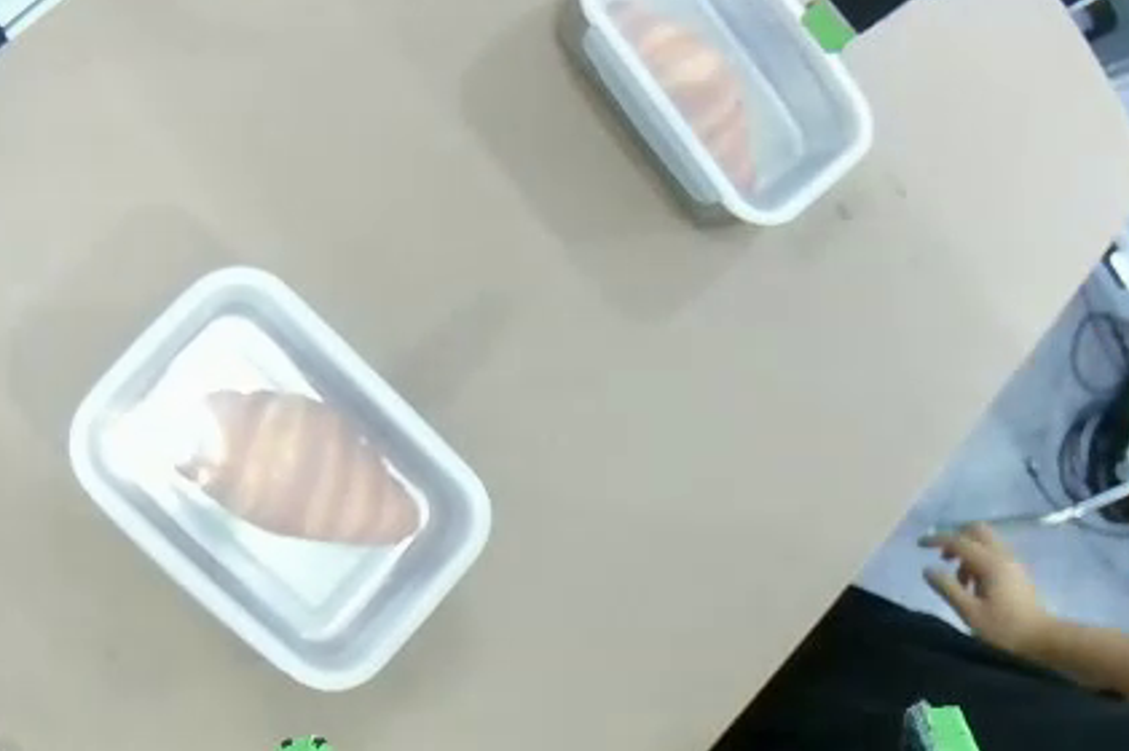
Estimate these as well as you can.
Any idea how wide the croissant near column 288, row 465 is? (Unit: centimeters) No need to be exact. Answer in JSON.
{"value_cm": 7}
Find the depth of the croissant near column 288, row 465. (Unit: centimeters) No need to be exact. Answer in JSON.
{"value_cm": 45}
